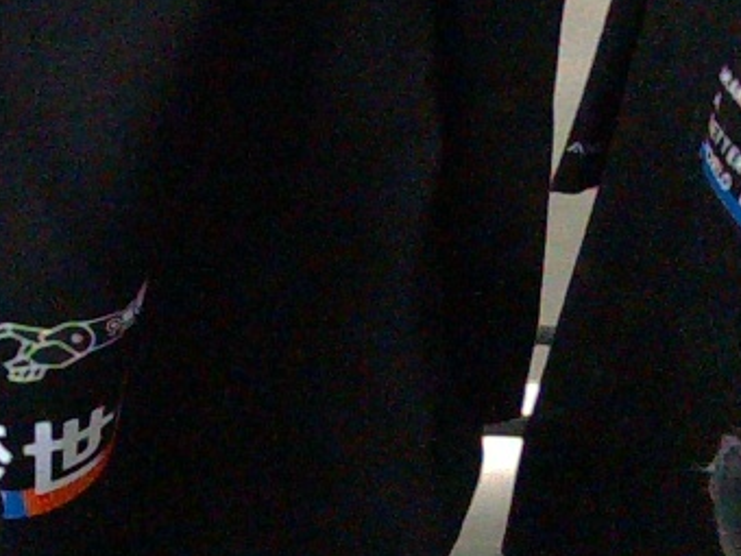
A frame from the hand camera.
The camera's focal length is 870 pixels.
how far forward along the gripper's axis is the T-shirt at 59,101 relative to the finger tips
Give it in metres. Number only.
0.142
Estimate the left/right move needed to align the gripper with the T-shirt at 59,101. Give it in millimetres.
left: 61
